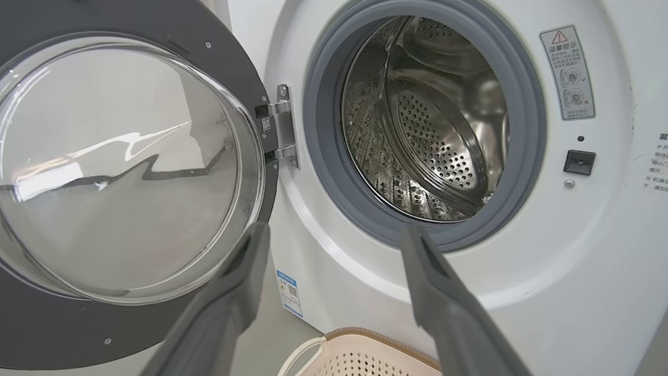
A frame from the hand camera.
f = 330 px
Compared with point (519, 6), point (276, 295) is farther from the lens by 553 millimeters.
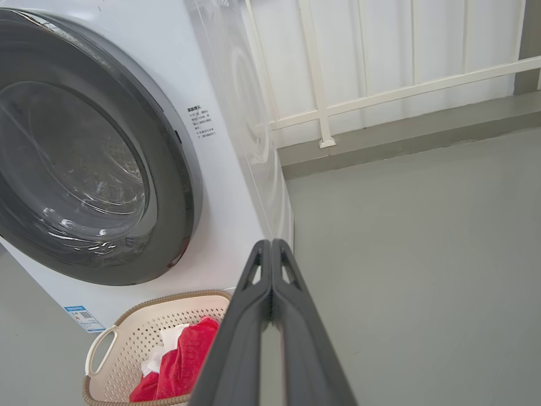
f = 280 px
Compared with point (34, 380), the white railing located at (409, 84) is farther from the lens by 524 millimeters.
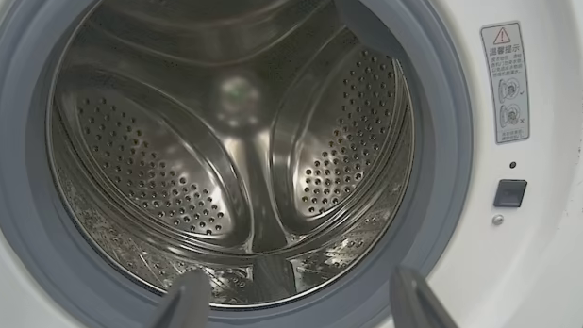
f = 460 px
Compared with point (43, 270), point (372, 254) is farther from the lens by 64 millimeters.
